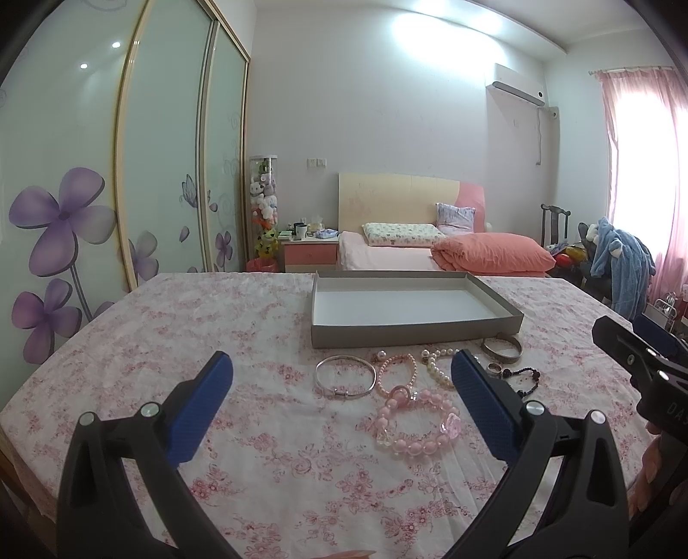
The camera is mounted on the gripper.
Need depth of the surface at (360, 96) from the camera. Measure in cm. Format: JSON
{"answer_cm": 202.5}
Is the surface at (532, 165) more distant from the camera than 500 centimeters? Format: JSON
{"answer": false}
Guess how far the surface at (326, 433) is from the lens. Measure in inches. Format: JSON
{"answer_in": 8.2}
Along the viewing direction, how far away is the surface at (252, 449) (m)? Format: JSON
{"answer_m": 0.184}
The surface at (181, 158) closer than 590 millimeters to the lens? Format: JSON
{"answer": false}
